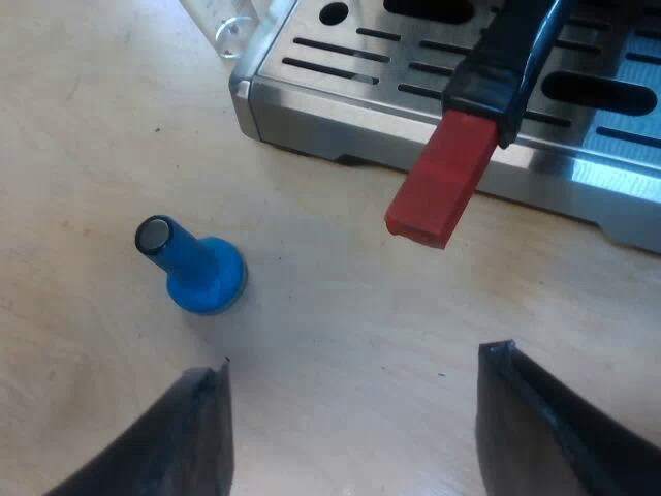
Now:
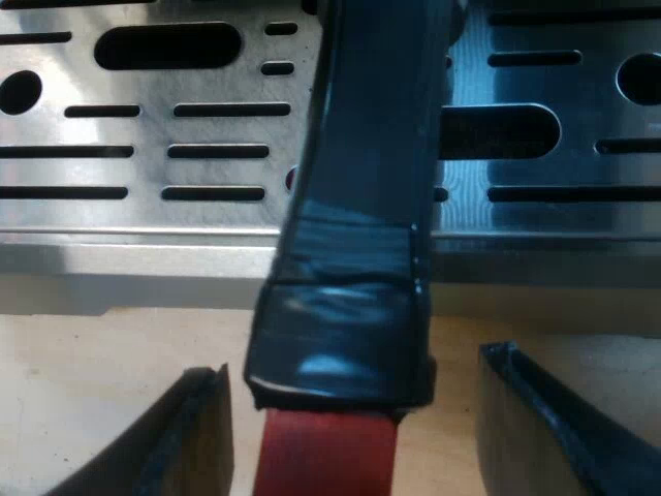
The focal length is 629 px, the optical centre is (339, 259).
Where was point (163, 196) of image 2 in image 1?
[398, 88]
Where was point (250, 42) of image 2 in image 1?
[479, 14]
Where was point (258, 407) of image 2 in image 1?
[441, 105]
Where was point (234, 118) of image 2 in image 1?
[454, 54]
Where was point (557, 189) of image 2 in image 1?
[641, 136]
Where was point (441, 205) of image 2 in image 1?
[564, 129]
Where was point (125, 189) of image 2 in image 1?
[378, 79]
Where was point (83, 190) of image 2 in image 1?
[353, 75]
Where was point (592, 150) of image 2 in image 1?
out of view
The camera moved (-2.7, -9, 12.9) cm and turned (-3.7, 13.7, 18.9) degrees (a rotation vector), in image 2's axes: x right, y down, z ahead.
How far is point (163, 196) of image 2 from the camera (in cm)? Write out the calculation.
In image 1: (398, 88)
Lens distortion: small
With the camera's turn undone = (398, 88) rotated by (3.7, -13.7, -18.9) degrees = (181, 56)
Parallax in y = 56 − 196 = -140 px
Pixels from centre = 56 − 259 = -203 px
Depth = (focal length × move down − pixels from centre × move ahead) / parallax = (629 × (-9) − (-203) × 12.9) / (-140) = (-5661 − (-2618.7)) / (-140) = -3042.3 / (-140) = 21.7 cm
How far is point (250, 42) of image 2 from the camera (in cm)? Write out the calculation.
In image 1: (479, 14)
Lens distortion: small
With the camera's turn undone = (479, 14) rotated by (3.7, -13.7, -18.9) degrees = (236, -39)
Parallax in y = -39 − 42 = -81 px
Pixels from centre = -39 − 259 = -298 px
Depth = (focal length × move down − pixels from centre × move ahead) / parallax = (629 × (-9) − (-298) × 12.9) / (-81) = (-5661 − (-3844.2)) / (-81) = -1816.8 / (-81) = 22.4 cm
